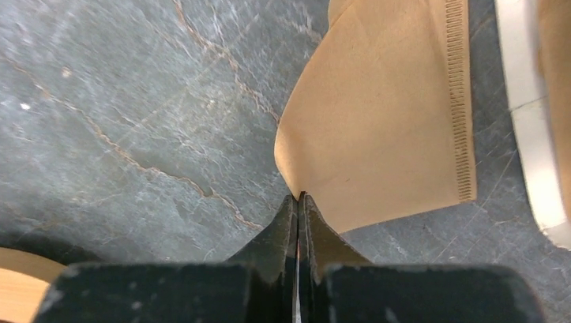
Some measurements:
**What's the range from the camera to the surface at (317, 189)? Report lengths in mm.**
It's 161 millimeters away.

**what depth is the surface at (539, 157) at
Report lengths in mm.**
Close to 156 millimeters.

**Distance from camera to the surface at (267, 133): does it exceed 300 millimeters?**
No

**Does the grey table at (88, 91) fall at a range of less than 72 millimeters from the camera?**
No

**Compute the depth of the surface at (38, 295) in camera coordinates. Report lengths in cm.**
The surface at (38, 295) sits about 15.1 centimeters away.

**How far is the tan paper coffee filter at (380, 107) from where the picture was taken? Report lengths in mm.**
It's 147 millimeters away.

